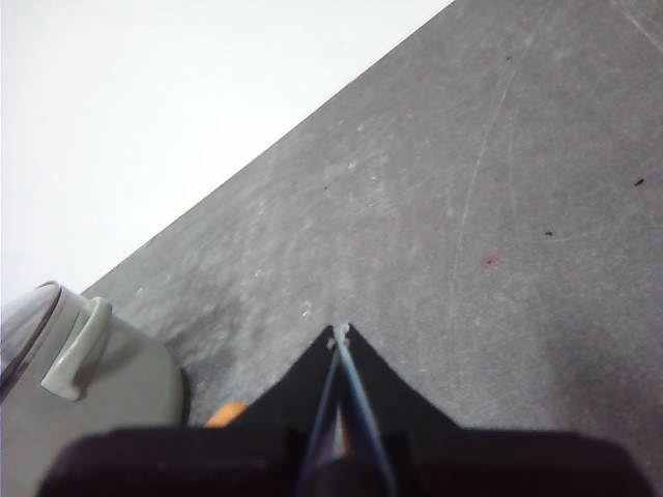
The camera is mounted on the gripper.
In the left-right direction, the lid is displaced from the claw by 10.9 inches left.
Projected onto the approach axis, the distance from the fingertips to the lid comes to 9.8 inches.
